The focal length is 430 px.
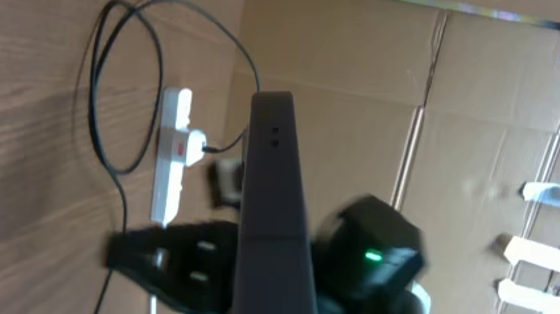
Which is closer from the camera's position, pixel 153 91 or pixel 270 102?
pixel 270 102

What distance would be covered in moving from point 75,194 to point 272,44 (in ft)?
2.183

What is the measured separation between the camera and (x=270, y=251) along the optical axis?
3.16 inches

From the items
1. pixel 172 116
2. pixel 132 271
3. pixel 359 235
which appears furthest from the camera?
pixel 172 116

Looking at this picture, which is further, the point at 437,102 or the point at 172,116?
the point at 437,102

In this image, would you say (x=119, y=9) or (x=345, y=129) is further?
(x=345, y=129)

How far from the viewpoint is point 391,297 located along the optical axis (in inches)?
13.16

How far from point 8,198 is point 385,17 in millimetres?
835

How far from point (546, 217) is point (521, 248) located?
9.3 cm

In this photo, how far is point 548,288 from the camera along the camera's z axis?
1.022 metres

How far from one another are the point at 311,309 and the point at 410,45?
3.194ft

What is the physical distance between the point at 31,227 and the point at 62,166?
63 millimetres

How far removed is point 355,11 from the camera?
3.156ft

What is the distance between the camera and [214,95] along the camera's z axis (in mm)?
891

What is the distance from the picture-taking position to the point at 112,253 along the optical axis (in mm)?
293

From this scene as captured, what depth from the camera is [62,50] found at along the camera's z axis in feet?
1.223

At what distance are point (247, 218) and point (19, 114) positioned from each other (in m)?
0.317

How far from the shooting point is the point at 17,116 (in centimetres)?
33.1

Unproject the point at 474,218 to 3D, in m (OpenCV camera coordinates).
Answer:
(0.462, 0.147, 1.014)

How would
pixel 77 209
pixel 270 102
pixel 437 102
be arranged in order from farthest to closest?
1. pixel 437 102
2. pixel 77 209
3. pixel 270 102

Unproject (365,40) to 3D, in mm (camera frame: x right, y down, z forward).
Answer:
(190, -260, 972)

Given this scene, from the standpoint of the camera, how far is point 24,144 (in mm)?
345

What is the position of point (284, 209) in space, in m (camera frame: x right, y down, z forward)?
(0.001, 0.011, 0.090)
